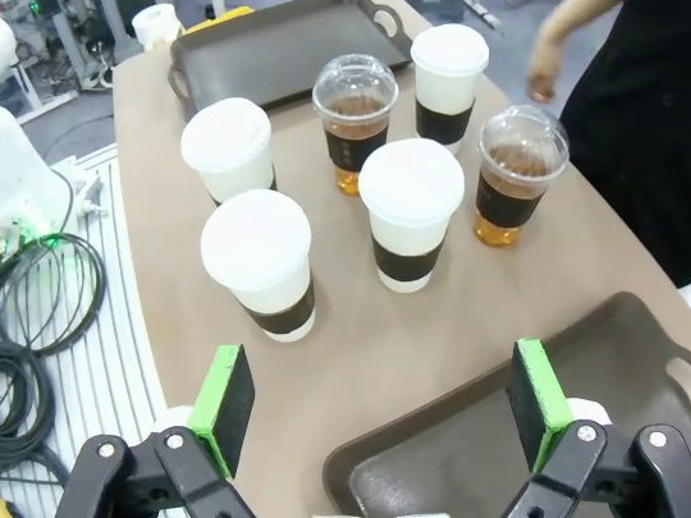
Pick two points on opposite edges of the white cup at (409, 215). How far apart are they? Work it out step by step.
True span ≈ 7.0 cm
Opposite edges: (369, 215), (452, 215)
Apparent span = 452 - 369 = 83 px
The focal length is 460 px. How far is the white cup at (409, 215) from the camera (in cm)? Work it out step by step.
Depth = focal length * true span / apparent span = 460 * 7.0 / 83 = 38.8 cm
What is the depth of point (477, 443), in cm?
40.7
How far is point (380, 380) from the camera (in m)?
0.449
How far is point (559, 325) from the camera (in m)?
0.482
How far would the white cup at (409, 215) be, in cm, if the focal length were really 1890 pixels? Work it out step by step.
Depth = focal length * true span / apparent span = 1890 * 7.0 / 83 = 159.4 cm
